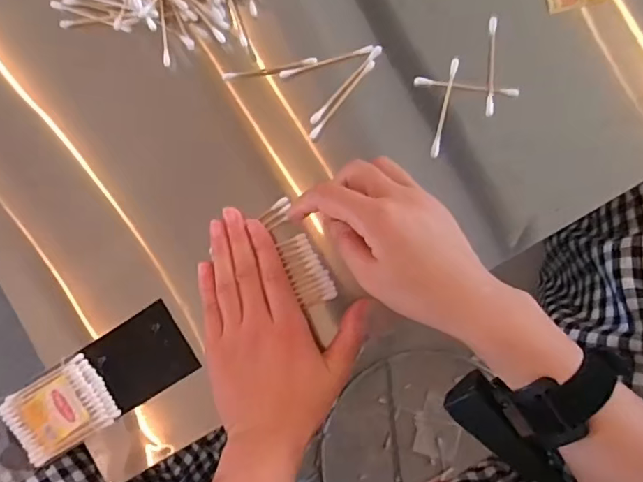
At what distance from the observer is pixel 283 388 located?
35.4 cm

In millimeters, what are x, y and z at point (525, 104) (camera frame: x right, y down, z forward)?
(176, -118, 458)

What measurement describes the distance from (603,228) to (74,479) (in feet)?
1.51

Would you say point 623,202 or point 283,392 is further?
point 623,202

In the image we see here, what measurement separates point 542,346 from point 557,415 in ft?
0.12

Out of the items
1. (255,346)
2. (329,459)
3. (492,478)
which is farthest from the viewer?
(329,459)

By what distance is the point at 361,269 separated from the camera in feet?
1.07

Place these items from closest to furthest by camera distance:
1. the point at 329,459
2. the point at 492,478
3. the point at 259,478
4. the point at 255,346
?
1. the point at 259,478
2. the point at 255,346
3. the point at 492,478
4. the point at 329,459

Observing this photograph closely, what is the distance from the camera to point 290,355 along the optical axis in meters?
0.36

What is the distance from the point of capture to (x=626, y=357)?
362 millimetres

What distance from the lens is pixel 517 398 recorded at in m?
0.30

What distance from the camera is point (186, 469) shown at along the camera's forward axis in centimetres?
47.0

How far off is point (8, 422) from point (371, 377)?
1.930 feet

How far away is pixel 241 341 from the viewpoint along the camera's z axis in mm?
363

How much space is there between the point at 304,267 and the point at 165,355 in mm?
126

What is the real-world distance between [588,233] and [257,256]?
0.883ft

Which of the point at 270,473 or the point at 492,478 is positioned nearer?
the point at 270,473

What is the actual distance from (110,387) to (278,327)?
14.7cm

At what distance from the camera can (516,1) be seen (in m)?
0.43

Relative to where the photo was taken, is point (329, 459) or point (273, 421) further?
point (329, 459)

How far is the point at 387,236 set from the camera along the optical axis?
1.027 feet

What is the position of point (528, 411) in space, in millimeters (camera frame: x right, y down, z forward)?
(118, 97, 301)

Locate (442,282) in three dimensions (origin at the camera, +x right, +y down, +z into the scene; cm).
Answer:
(6.9, 2.4, 30.4)
